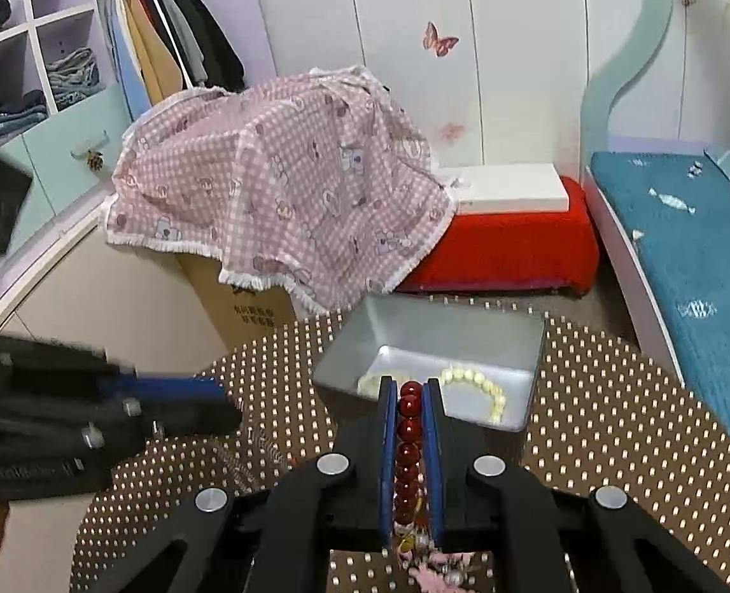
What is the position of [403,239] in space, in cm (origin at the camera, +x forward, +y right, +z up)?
(122.1, 11.8, 17.8)

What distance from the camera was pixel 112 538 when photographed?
0.244m

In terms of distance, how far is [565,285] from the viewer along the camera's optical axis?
123.9 cm

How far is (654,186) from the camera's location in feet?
3.128

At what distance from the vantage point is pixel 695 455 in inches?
7.51

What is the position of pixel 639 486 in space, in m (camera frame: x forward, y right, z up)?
(0.194, 0.181, -0.131)

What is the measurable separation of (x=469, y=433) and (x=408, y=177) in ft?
3.860

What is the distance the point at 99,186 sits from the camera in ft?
2.841

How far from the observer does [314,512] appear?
0.065 m

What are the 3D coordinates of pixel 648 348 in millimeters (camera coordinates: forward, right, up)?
(699, 620, -118)

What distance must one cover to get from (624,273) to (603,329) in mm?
332

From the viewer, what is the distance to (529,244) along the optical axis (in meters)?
1.171

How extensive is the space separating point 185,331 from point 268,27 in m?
1.120

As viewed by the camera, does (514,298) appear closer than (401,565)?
No

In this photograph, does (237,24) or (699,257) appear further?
(237,24)

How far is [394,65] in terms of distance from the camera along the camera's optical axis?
1221 millimetres

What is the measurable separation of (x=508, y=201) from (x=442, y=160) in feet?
1.266

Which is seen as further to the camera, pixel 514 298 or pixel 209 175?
pixel 514 298

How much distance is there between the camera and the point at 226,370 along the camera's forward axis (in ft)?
1.248

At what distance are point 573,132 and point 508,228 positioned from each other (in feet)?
1.635

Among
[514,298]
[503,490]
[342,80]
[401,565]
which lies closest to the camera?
[503,490]

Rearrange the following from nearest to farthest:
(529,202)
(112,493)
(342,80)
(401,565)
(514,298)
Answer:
(401,565) → (112,493) → (342,80) → (529,202) → (514,298)

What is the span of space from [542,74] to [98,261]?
1.464 m
